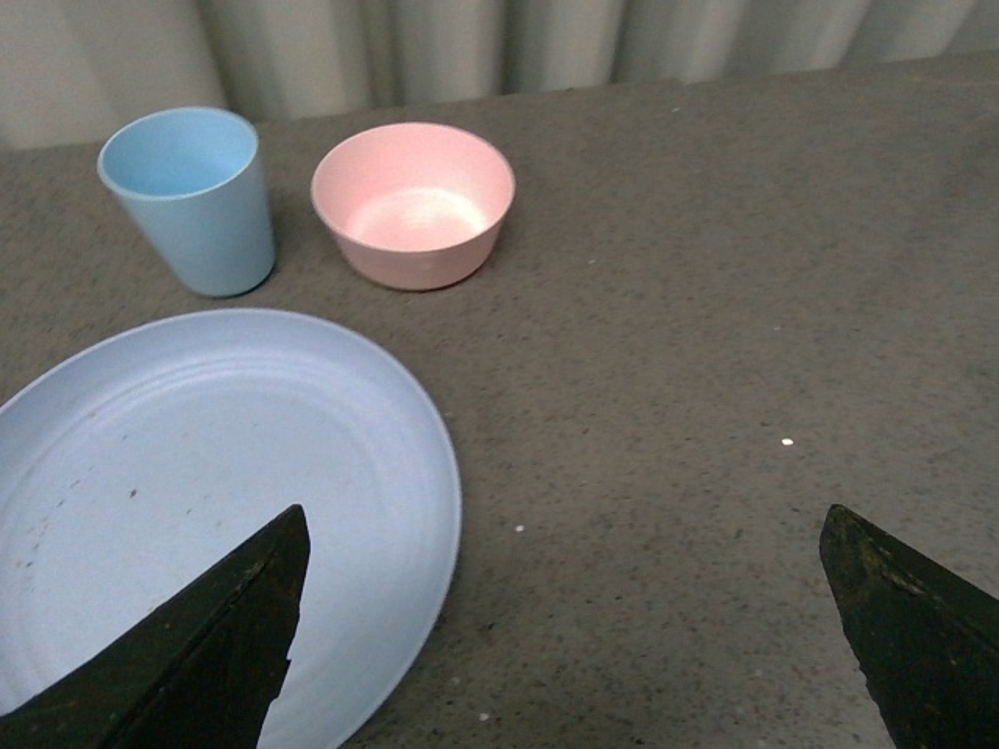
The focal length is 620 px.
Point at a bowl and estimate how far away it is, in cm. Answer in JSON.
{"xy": [411, 195], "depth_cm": 41.8}
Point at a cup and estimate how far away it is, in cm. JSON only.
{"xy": [181, 170], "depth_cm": 35.0}
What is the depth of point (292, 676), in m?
0.245
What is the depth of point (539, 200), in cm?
43.6
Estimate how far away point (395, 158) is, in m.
0.409
